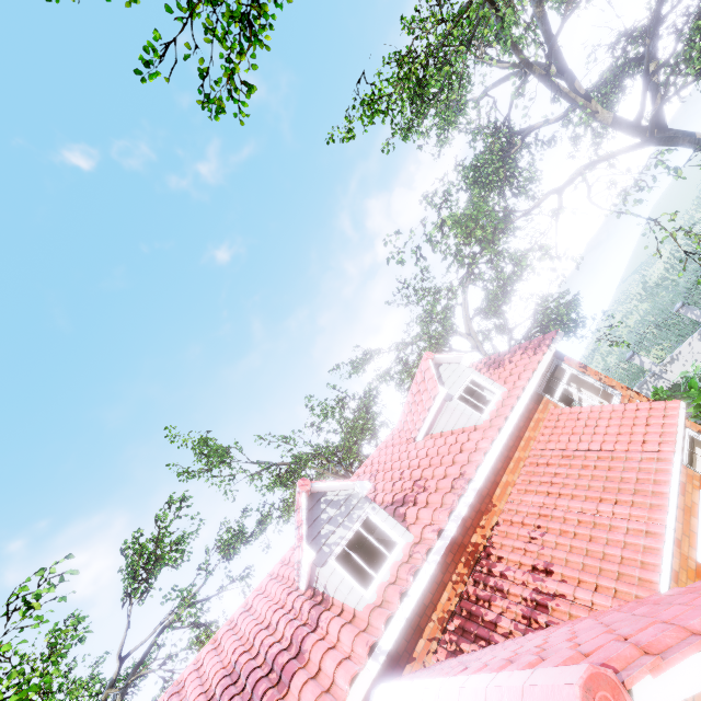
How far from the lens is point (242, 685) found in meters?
7.56

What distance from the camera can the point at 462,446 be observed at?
1020cm

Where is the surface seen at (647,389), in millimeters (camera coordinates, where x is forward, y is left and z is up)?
(18859, -16001, -2092)

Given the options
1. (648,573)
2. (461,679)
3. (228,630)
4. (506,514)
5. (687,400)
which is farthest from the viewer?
(687,400)

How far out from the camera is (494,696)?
2.43 meters

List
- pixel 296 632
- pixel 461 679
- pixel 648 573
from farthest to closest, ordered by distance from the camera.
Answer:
pixel 296 632 → pixel 648 573 → pixel 461 679

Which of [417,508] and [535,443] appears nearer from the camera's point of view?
[417,508]

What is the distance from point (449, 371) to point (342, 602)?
7360 millimetres

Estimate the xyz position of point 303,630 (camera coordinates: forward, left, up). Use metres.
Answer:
(7.70, 1.02, -6.14)

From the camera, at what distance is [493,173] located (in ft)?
49.6

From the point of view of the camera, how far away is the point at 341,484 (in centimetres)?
845

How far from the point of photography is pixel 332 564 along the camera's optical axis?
298 inches

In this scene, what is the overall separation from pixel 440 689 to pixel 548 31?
17997 millimetres

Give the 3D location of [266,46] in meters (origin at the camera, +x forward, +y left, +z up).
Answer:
(7.61, 1.82, 6.60)

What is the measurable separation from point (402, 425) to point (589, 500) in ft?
23.8

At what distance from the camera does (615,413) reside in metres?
9.66

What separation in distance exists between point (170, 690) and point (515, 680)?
1127 cm

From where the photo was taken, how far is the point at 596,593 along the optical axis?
20.2ft

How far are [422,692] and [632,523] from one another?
566cm

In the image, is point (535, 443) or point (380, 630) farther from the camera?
point (535, 443)

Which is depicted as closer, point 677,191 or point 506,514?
point 506,514

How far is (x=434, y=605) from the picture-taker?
7285 mm

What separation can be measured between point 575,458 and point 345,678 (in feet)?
23.9
